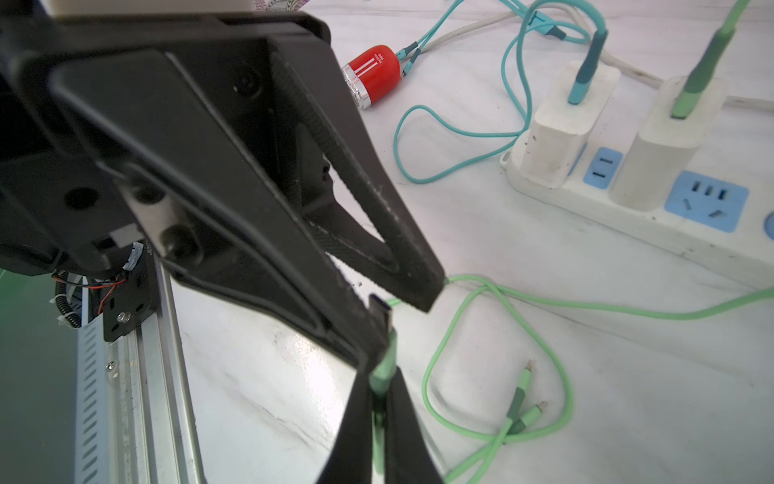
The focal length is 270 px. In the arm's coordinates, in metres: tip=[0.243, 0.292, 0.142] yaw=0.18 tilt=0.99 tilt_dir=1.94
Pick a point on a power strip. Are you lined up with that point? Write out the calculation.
Power strip: at (689, 240)
Where the gripper would land if it went straight down: (427, 388)
Error right in the image ≈ 0.176 m
Error up in the image ≈ 0.078 m
Image right, in the arm's axes = (cos(yaw), sin(yaw)) = (cos(0.18), sin(0.18)) = (0.984, 0.179)
Image up, in the arm's axes = (-sin(yaw), cos(yaw)) = (-0.179, 0.984)
Move = error right × image right + error up × image up = 0.176 × (0.984, 0.179) + 0.078 × (-0.179, 0.984) = (0.159, 0.108) m
Target = tip + move = (0.243, 0.292) + (0.159, 0.108) = (0.402, 0.400) m
Length of the move = √(0.159² + 0.108²) = 0.192 m
Lined up (within 0.02 m)? 0.192 ≥ 0.02, so no
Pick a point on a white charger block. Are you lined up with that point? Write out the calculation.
White charger block: at (562, 123)
Where the gripper would land if it went straight down: (427, 388)
Error right in the image ≈ 0.104 m
Error up in the image ≈ 0.132 m
Image right, in the arm's axes = (cos(yaw), sin(yaw)) = (cos(0.18), sin(0.18)) = (0.984, 0.179)
Image up, in the arm's axes = (-sin(yaw), cos(yaw)) = (-0.179, 0.984)
Move = error right × image right + error up × image up = 0.104 × (0.984, 0.179) + 0.132 × (-0.179, 0.984) = (0.079, 0.149) m
Target = tip + move = (0.243, 0.292) + (0.079, 0.149) = (0.322, 0.441) m
Length of the move = √(0.079² + 0.149²) = 0.169 m
Lined up (within 0.02 m)? 0.169 ≥ 0.02, so no
